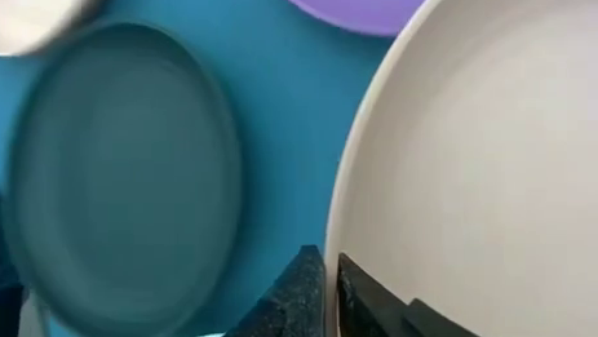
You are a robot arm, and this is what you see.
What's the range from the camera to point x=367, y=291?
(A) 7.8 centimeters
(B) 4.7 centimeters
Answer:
(A) 7.8 centimeters
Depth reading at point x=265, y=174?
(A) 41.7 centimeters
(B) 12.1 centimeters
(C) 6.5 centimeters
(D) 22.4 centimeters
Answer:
(D) 22.4 centimeters
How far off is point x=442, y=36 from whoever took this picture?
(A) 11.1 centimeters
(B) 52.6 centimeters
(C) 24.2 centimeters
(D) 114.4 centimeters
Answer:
(A) 11.1 centimeters
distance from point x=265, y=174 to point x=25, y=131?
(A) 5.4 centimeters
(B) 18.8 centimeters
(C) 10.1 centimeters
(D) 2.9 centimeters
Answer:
(B) 18.8 centimeters
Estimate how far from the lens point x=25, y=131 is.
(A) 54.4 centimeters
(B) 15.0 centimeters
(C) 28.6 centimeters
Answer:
(C) 28.6 centimeters
